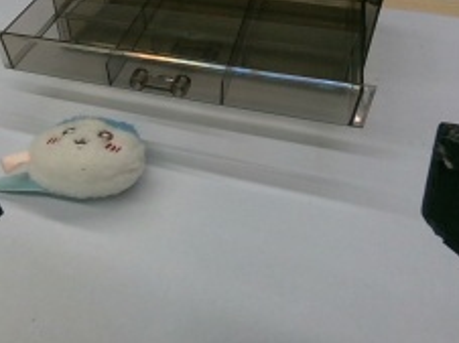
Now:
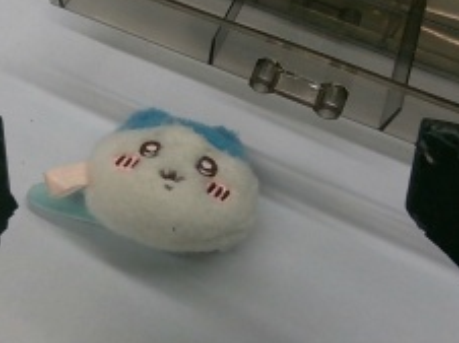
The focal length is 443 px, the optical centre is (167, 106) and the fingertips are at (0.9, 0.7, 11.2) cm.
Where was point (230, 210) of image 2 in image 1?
[122, 156]
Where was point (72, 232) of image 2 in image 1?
[22, 203]
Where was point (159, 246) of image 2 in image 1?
[79, 191]
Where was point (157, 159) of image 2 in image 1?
[72, 135]
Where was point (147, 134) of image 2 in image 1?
[67, 125]
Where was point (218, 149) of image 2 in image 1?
[113, 126]
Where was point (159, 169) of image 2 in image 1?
[74, 139]
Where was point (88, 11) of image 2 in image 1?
[30, 66]
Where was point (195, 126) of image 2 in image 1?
[101, 119]
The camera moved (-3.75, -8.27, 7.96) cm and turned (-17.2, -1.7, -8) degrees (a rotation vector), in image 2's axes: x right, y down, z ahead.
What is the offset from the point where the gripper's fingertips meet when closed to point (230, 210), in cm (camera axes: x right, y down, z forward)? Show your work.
Match in image 1: (122, 156)
Lens distortion: small
Corrected for the turn = (122, 156) rotated by (17.2, 1.7, 8) degrees = (138, 16)
Shift in y = 16 - 210 = -194 px
Pixels from centre = 16 - 106 = -90 px
Depth = (focal length * move down - pixels from centre * move ahead) / shift = (443 * (-8.27) - (-90) * 7.96) / (-194) = (-3663.61 - (-716.4)) / (-194) = -2947.21 / (-194) = 15.2 cm
Right of the camera = (x - centre x) * depth / focal length = (230 - 167) * 15.2 / 443 = 2.2 cm
Down from the camera = (y - centre y) * depth / focal length = (210 - 106) * 15.2 / 443 = 3.6 cm
Offset = (right, down, depth) - fingertips = (2.2, 3.6, 15.2) - (0.9, 0.7, 11.2) = (1.3, 2.9, 4.0) cm
If I closed now, would that point be between the fingertips? no
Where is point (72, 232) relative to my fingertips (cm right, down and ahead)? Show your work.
Match in image 1: (22, 203)
Lens distortion: small
Corrected for the turn = (22, 203) rotated by (17.2, 1.7, 8) degrees = (36, 49)
Shift in y = 49 - 232 = -183 px
Pixels from centre = 49 - 106 = -57 px
Depth = (focal length * move down - pixels from centre * move ahead) / shift = (443 * (-8.27) - (-57) * 7.96) / (-183) = (-3663.61 - (-453.72)) / (-183) = -3209.89 / (-183) = 17.5 cm
Right of the camera = (x - centre x) * depth / focal length = (72 - 167) * 17.5 / 443 = -3.8 cm
Down from the camera = (y - centre y) * depth / focal length = (232 - 106) * 17.5 / 443 = 5.0 cm
Offset = (right, down, depth) - fingertips = (-3.8, 5.0, 17.5) - (0.9, 0.7, 11.2) = (-4.7, 4.3, 6.3) cm
If I closed now, would that point be between the fingertips? no
